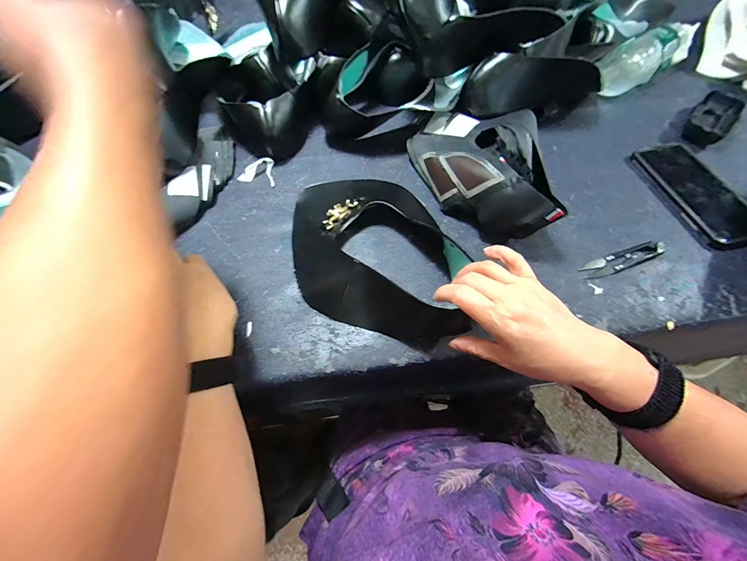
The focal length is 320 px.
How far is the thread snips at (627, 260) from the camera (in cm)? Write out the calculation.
Opposite edges: (579, 272), (664, 243)
Actual span: about 10.2 cm
Span in the image = sqrt((664 - 579)^2 + (272 - 243)^2) = 90 px
Depth = focal length * actual span / span in the image = 320 * 10.2 / 90 = 36.3 cm
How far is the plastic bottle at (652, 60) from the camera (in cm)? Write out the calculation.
Opposite edges: (600, 75), (699, 24)
Actual span: about 18.3 cm
Span in the image = sqrt((699 - 600)^2 + (75 - 24)^2) = 111 px
Depth = focal length * actual span / span in the image = 320 * 18.3 / 111 = 52.8 cm
